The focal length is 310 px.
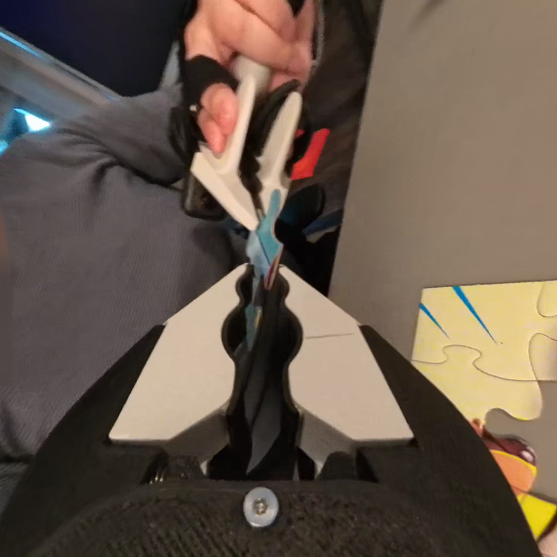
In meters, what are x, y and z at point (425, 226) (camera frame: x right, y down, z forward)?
(0.096, -0.034, 0.210)

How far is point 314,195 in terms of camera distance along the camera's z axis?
0.52 m

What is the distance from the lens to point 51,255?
29.0 cm

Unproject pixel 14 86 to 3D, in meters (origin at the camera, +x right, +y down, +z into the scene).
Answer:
(-2.549, -1.837, 2.910)

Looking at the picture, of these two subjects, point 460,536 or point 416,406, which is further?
point 416,406

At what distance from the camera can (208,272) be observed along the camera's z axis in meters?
0.35

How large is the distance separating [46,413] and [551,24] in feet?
1.42

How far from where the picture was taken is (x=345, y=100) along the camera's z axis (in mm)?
1837

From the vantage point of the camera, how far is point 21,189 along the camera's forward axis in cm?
30.8

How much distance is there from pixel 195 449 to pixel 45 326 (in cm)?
27.7

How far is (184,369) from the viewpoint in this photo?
0.257 feet

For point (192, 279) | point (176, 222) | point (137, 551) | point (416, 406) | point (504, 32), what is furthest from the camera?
point (176, 222)

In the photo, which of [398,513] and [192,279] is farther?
[192,279]

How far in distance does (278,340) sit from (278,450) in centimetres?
11.4

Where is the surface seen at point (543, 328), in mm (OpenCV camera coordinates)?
(115, 22, 139)

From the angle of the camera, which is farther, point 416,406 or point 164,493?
point 416,406

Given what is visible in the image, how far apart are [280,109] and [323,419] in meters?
0.18

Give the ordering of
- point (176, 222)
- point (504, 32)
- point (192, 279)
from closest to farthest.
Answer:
point (504, 32)
point (192, 279)
point (176, 222)

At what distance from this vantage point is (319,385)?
0.247 ft

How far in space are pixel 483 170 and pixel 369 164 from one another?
4.30 inches

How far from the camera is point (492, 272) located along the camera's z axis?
165 mm

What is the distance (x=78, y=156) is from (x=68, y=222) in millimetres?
85

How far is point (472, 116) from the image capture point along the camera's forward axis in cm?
21.1
